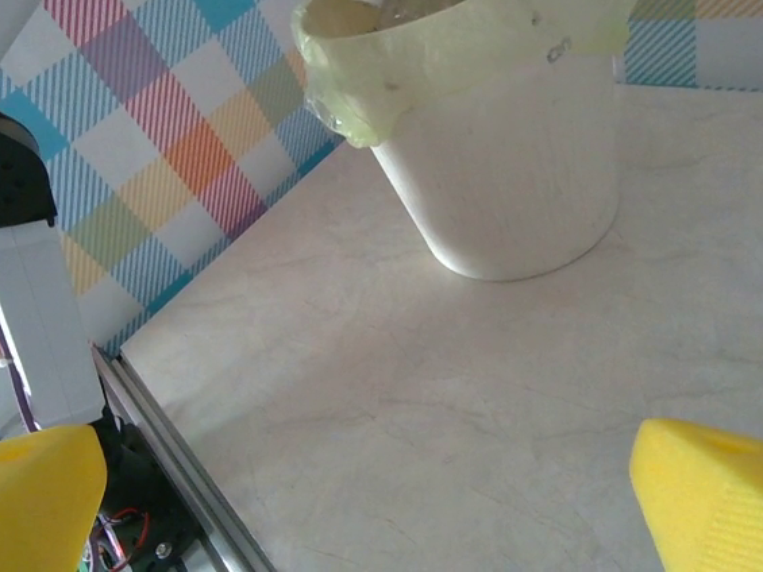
Should the TCP slide left or right to align with the bin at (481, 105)? right
tcp to the bin along the approach axis, how far roughly 33.8 cm
